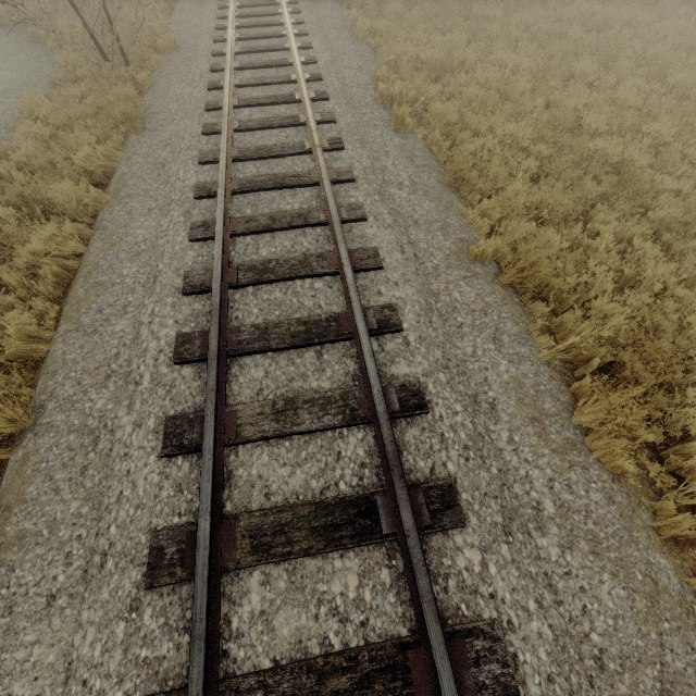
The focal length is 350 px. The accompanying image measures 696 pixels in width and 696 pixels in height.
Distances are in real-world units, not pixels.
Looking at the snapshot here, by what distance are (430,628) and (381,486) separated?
995 millimetres

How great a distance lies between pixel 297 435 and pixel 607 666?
2.83 metres

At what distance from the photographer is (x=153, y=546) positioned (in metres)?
2.73

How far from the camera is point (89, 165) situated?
644 cm

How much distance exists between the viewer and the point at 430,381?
11.7 ft

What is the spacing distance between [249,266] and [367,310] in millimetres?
1647

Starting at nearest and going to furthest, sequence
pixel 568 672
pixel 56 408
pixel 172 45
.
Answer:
1. pixel 568 672
2. pixel 56 408
3. pixel 172 45

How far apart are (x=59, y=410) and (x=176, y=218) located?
301 centimetres

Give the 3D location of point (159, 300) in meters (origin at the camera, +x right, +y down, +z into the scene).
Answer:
(-2.30, -0.58, 4.25)

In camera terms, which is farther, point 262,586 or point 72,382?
point 72,382

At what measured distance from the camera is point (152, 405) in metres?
3.47

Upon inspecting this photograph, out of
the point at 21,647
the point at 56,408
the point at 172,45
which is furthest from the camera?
the point at 172,45

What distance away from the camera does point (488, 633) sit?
2410mm

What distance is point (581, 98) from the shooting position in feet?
25.5

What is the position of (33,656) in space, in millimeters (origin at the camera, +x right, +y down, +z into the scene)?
(-2292, 2244, 2533)

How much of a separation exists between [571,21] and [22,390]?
620 inches

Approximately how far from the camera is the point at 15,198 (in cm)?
575

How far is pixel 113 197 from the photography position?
5.74 metres

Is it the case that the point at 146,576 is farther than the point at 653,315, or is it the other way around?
the point at 653,315

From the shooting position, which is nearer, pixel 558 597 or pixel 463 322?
pixel 558 597

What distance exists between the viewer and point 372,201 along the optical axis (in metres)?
5.24

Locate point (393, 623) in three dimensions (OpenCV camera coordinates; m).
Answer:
(0.32, 1.97, 2.49)

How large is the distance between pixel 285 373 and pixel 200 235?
2.55 meters
